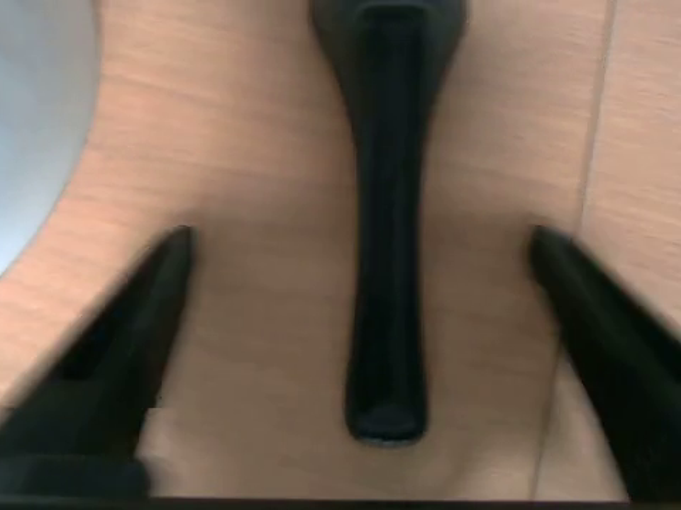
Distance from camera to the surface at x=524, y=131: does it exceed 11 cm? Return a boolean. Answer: true
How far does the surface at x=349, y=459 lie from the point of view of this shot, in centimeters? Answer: 14.4
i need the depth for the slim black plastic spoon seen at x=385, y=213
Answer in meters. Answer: 0.137
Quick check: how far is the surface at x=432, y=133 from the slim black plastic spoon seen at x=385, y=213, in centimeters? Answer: 3.3
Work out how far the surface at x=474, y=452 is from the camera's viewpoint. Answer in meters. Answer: 0.144
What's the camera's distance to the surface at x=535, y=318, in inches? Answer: 5.7
